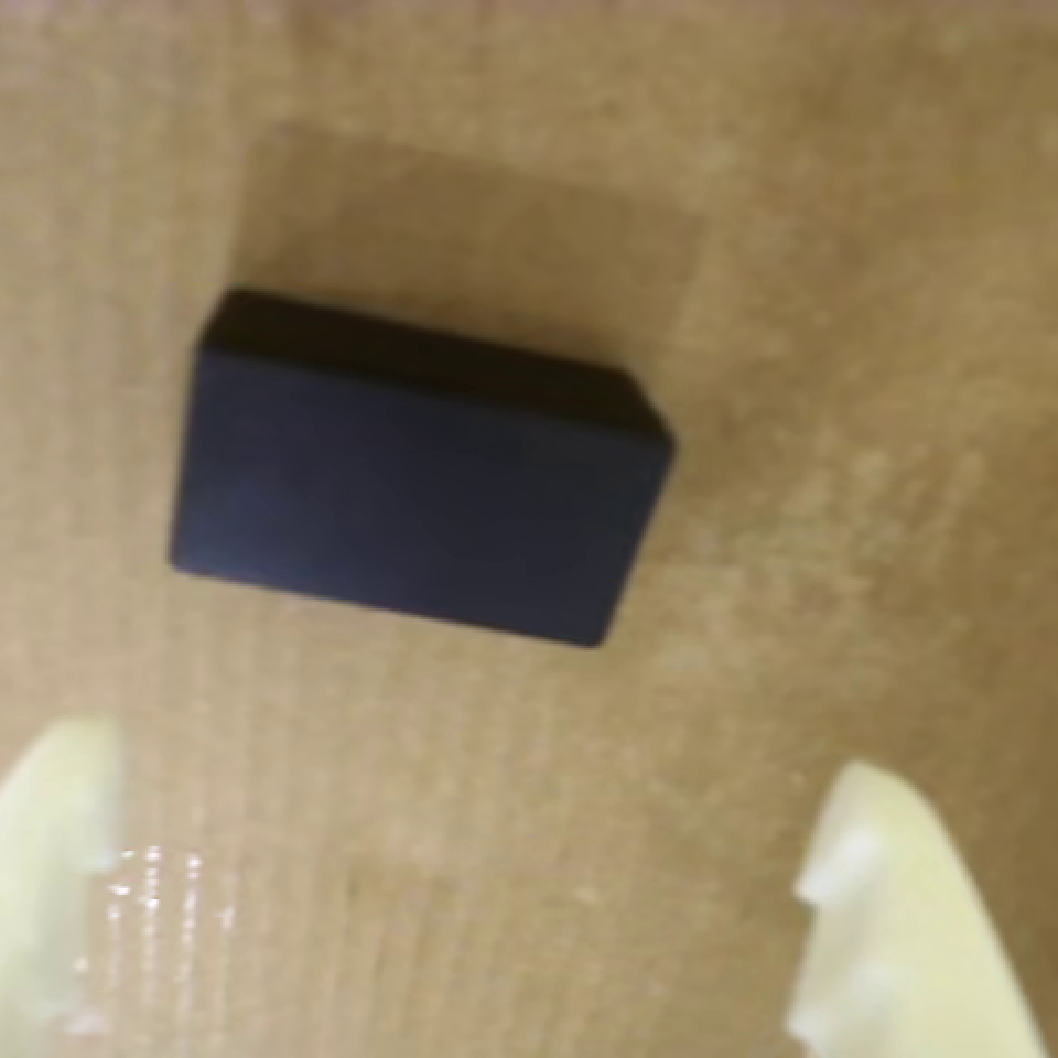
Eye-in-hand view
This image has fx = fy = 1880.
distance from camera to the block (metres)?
Approx. 0.133 metres.
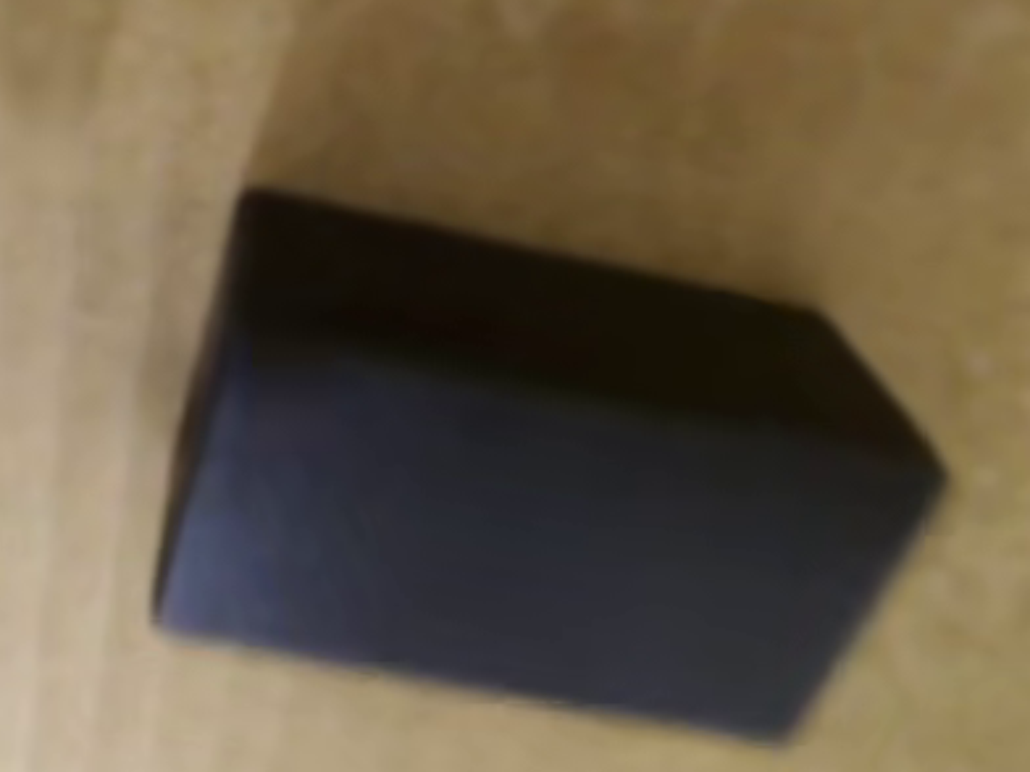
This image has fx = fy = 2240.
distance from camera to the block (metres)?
Approx. 0.104 metres.
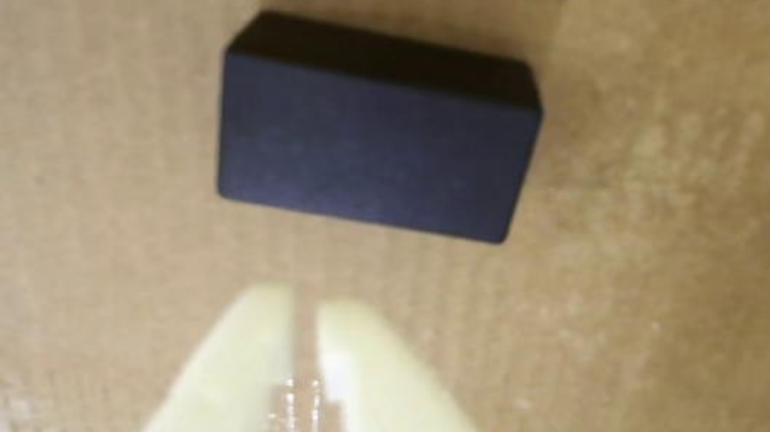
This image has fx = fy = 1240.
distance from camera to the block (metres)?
Approx. 0.134 metres.
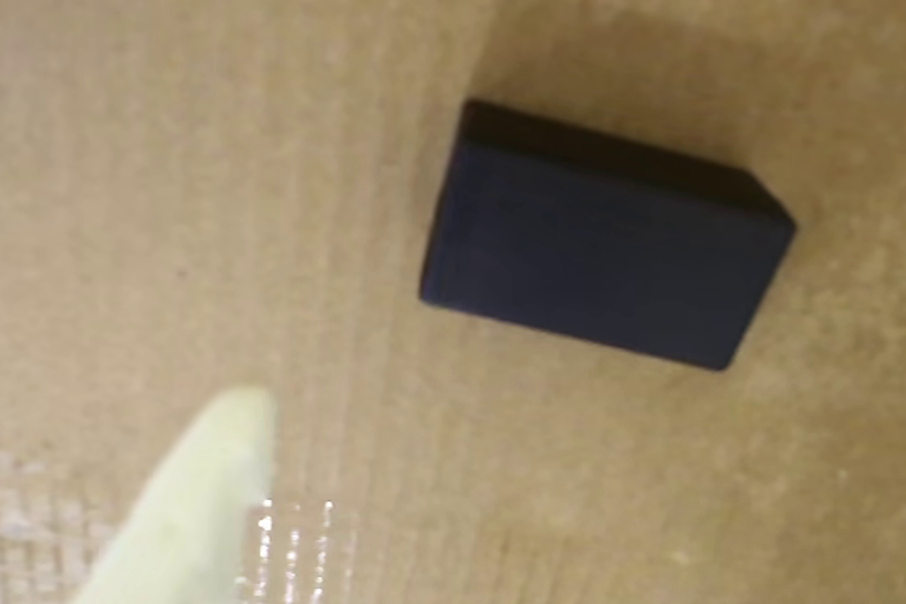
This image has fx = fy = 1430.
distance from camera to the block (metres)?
Approx. 0.137 metres.
